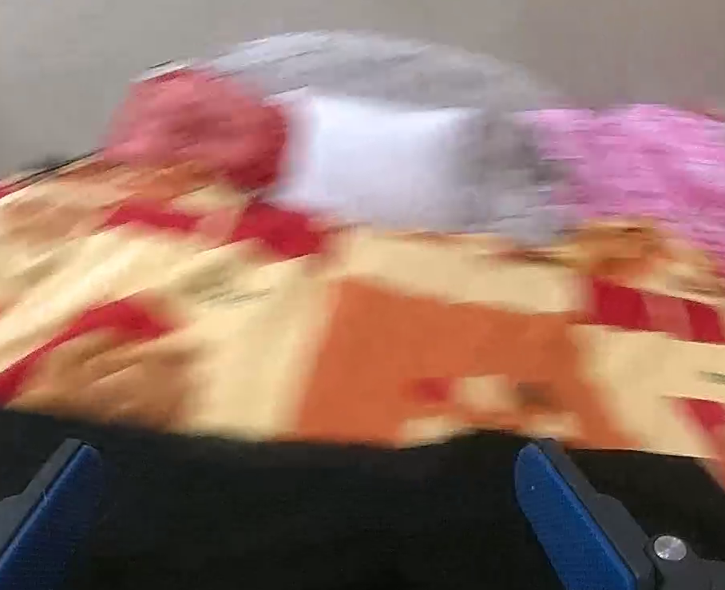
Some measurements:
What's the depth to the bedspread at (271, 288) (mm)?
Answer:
The camera is 380 millimeters from the bedspread at (271, 288).
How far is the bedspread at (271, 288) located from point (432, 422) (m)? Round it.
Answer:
0.17 meters
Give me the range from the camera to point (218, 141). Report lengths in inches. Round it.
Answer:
Close to 36 inches.
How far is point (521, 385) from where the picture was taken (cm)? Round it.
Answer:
Maybe 34 centimeters.
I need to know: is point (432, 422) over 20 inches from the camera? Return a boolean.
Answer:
false
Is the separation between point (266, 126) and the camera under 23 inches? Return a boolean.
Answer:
false
